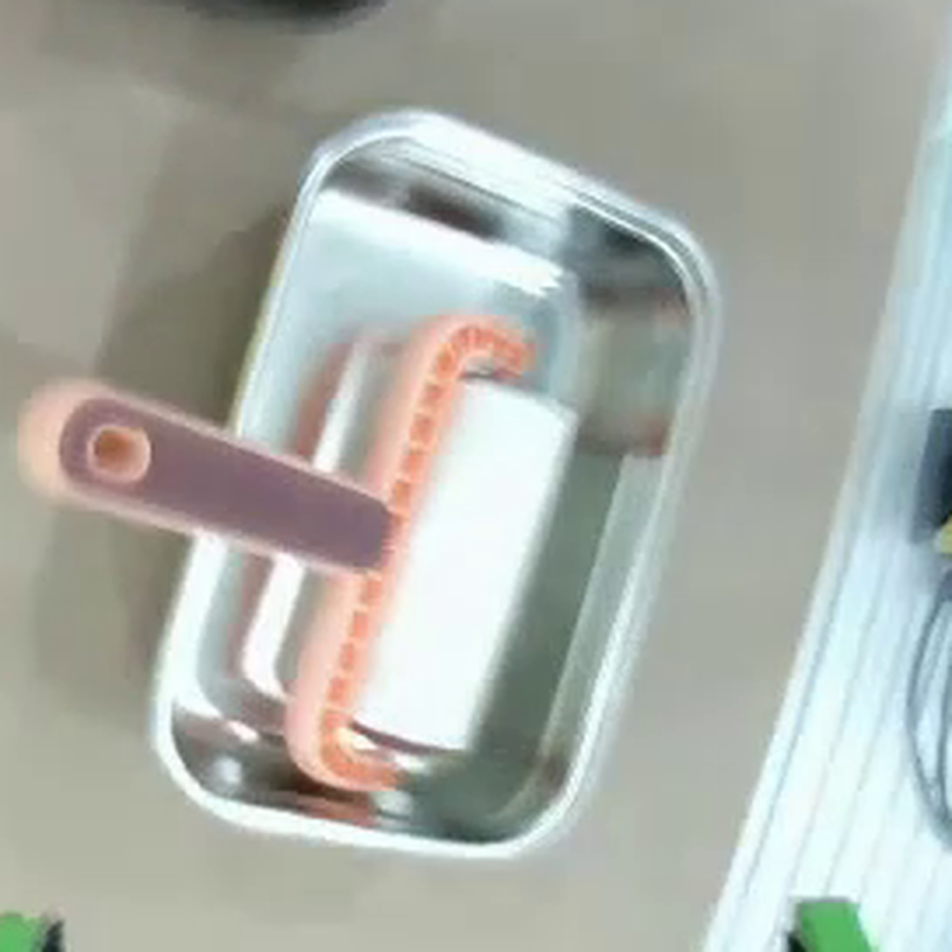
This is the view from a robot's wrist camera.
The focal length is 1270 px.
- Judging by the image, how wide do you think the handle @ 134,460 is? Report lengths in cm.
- 2.3 centimeters
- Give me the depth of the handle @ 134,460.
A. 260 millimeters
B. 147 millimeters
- A. 260 millimeters
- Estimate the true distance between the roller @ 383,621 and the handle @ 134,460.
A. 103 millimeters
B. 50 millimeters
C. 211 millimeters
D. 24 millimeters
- A. 103 millimeters
